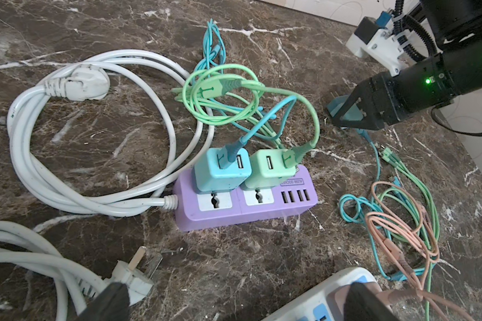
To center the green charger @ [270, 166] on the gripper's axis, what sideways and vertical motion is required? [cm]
3.4 centimeters to the right and 3.6 centimeters down

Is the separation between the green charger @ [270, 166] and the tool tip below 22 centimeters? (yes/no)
Yes

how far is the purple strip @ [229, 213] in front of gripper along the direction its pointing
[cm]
About 13.8 centimeters

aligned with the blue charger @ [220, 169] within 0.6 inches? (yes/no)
No

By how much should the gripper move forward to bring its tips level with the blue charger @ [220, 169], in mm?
About 126 millimeters

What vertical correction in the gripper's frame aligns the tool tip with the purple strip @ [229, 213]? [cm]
7.9 centimeters down

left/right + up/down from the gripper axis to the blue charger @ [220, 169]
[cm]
1.0 centimeters to the left and 2.5 centimeters down

